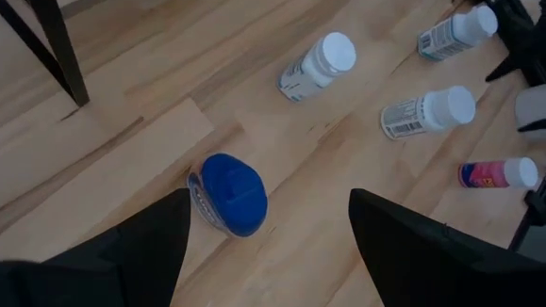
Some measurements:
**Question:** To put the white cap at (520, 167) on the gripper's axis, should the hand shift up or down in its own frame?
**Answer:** down

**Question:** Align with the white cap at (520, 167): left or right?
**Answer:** right

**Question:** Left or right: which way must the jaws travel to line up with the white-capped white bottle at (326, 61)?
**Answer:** right

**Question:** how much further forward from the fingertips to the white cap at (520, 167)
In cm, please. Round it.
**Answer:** roughly 26cm

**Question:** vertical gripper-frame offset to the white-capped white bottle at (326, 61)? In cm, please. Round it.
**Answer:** 4cm up

